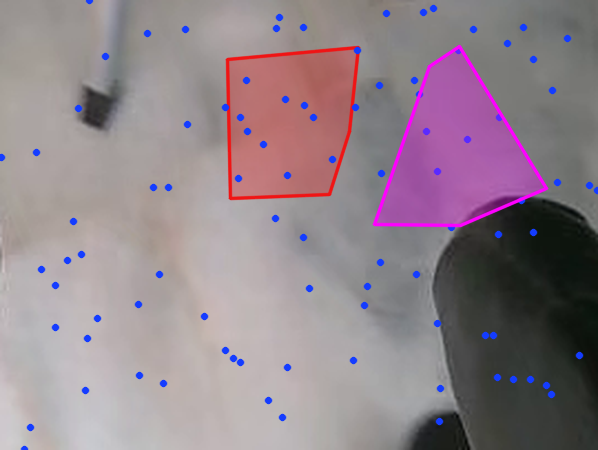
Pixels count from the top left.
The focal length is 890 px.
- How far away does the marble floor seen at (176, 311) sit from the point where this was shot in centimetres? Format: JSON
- {"result_cm": 63.1}
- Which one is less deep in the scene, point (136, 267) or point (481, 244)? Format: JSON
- {"result": "point (481, 244)"}
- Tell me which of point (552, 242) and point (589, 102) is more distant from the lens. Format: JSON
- {"result": "point (589, 102)"}
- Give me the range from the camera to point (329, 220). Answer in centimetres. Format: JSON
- {"result_cm": 65.1}
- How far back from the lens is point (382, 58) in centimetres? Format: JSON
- {"result_cm": 67.2}
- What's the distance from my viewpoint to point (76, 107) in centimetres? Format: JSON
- {"result_cm": 64.6}
